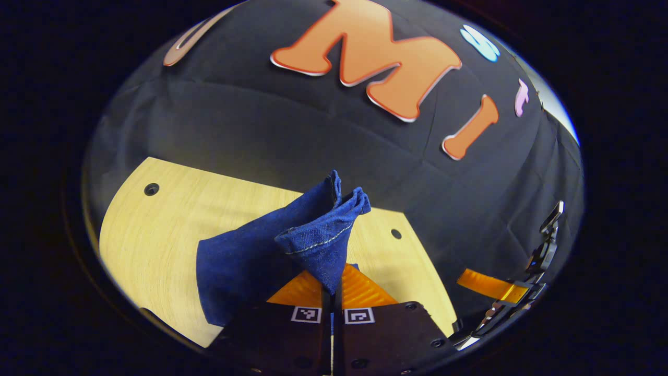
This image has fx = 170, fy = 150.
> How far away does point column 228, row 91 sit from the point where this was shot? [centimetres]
24.8 cm
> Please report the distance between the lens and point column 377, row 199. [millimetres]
619 mm
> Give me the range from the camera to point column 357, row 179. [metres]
0.519 m
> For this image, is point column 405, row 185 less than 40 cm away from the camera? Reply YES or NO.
NO
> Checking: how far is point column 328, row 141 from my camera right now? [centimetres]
39.5 cm
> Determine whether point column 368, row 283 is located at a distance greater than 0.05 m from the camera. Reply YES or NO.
YES
